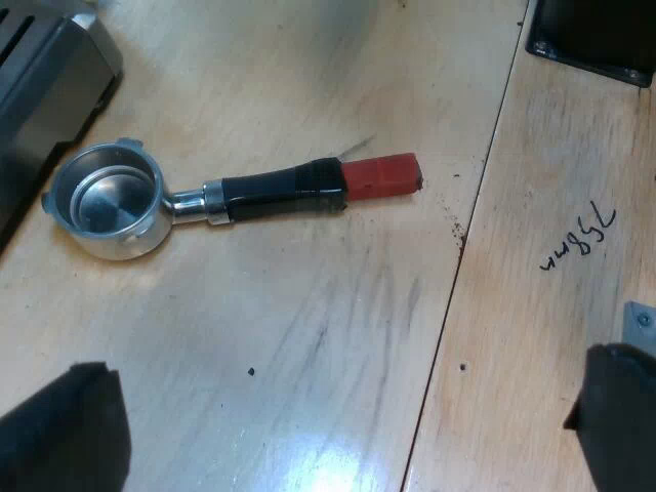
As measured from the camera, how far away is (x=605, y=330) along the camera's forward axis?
363 mm

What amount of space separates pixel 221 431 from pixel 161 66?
25.2 centimetres

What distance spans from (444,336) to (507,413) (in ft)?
0.173

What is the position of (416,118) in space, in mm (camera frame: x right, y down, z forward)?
(55, -98, 424)

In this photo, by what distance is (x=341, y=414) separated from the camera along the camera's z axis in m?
0.329

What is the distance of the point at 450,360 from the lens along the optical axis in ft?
1.140

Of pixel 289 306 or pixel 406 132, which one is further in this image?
pixel 406 132

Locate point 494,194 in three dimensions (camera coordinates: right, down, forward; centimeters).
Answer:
(10.2, -4.4, 40.0)

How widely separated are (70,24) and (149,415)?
227 millimetres

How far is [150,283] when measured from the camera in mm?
354

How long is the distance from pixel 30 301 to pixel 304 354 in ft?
0.502

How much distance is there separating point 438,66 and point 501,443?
0.264m

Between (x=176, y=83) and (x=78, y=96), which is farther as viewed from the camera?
(x=176, y=83)

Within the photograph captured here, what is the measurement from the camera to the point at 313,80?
1.417 feet

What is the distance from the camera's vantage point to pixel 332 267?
0.368 m

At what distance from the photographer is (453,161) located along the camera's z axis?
1.344ft

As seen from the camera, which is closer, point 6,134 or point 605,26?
point 6,134

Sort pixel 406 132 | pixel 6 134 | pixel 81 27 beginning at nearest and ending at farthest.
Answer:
pixel 6 134, pixel 81 27, pixel 406 132

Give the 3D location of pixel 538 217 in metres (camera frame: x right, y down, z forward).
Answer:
(0.128, -0.028, 0.395)

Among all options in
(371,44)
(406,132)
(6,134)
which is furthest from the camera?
(371,44)

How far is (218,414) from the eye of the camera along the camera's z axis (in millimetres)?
324

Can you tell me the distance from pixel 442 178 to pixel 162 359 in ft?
0.673

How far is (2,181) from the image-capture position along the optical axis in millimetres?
328
